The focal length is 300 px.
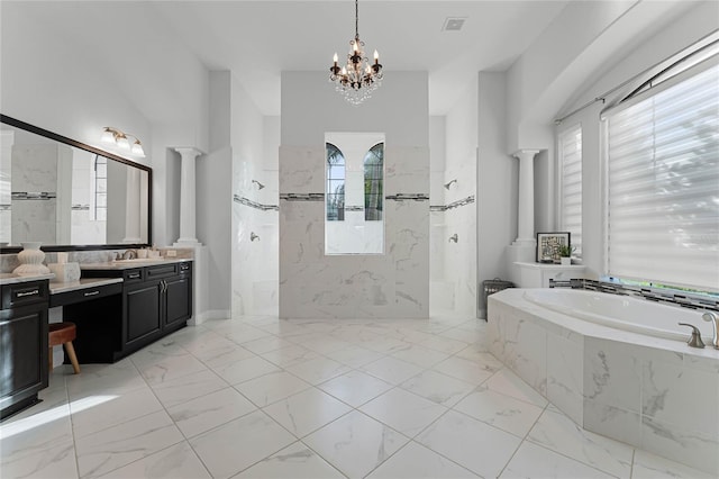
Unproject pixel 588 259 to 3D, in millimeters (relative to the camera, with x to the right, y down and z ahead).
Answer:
(2481, 213, 3293)

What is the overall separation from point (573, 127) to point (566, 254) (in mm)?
1501

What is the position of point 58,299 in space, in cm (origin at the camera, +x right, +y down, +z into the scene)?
(-217, 43, 219)

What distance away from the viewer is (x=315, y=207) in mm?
4117

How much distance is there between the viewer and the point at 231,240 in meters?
4.16

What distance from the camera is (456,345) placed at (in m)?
3.07

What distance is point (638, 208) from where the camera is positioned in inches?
108

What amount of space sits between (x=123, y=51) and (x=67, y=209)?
5.45ft

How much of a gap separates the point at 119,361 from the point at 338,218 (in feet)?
10.8

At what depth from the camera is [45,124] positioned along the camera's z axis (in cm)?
254

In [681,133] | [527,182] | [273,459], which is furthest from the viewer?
[527,182]

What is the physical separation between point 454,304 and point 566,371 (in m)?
3.07

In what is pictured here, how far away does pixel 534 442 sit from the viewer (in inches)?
62.5

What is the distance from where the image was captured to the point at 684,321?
2.13m

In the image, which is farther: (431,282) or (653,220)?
(431,282)

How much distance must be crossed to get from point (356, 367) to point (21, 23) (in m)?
3.75

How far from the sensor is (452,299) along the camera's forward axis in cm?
496

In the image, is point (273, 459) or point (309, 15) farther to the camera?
point (309, 15)

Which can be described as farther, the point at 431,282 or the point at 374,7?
the point at 431,282

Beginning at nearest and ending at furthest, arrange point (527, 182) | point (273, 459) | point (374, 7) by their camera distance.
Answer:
1. point (273, 459)
2. point (374, 7)
3. point (527, 182)

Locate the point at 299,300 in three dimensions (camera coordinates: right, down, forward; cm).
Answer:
(-81, 83, 410)

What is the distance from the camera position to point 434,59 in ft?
12.6

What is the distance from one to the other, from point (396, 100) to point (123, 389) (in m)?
4.18
